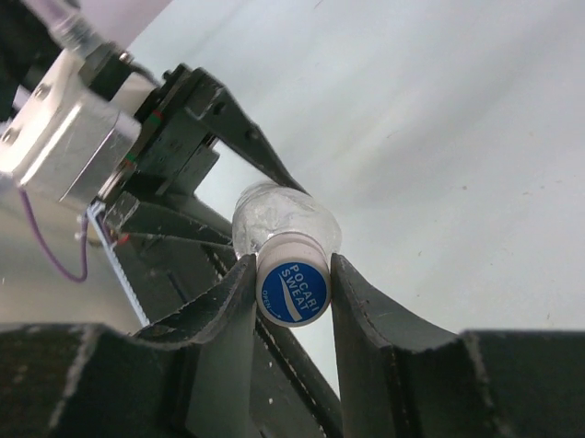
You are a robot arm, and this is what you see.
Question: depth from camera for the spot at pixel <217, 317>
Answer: approx. 8.3 cm

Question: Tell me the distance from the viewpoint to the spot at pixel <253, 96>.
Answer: approx. 50.6 cm

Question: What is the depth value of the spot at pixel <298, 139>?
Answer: approx. 46.4 cm

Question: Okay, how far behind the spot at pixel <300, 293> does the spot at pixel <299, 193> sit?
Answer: approx. 8.0 cm

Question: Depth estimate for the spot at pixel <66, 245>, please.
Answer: approx. 56.5 cm

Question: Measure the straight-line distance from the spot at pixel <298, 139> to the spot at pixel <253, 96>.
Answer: approx. 10.3 cm

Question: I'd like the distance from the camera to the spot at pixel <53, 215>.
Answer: approx. 59.3 cm

